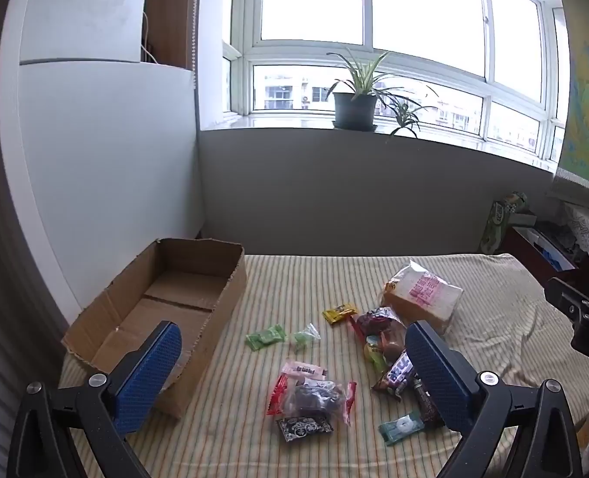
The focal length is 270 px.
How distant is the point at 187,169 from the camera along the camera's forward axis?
27.73 inches

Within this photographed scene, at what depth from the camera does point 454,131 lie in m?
1.397

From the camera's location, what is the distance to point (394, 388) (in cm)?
22.9

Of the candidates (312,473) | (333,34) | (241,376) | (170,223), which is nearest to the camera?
(312,473)

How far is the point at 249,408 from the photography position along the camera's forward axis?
228 millimetres

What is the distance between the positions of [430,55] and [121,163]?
1.739m

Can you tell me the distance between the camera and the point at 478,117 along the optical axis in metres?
1.360

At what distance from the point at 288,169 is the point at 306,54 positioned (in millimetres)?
907

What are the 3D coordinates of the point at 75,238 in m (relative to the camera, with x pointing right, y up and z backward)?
(-0.311, 0.002, -0.284)

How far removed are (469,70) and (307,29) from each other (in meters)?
1.088

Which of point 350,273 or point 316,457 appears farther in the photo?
point 350,273

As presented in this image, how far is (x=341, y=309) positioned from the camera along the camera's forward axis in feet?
1.158

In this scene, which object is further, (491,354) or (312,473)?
(491,354)

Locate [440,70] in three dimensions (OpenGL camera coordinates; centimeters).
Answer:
(88.7, 103.3, -120.8)

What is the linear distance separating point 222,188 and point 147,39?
0.575m

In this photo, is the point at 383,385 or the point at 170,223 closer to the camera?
the point at 383,385

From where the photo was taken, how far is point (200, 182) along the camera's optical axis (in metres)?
0.811

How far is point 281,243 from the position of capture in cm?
92.6

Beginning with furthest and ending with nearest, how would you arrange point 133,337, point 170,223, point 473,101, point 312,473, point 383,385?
1. point 473,101
2. point 170,223
3. point 133,337
4. point 383,385
5. point 312,473

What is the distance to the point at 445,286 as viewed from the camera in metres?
0.342

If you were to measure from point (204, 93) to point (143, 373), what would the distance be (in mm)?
876

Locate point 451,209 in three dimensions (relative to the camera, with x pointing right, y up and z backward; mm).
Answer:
(578, 110, -857)

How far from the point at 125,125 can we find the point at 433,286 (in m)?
0.582
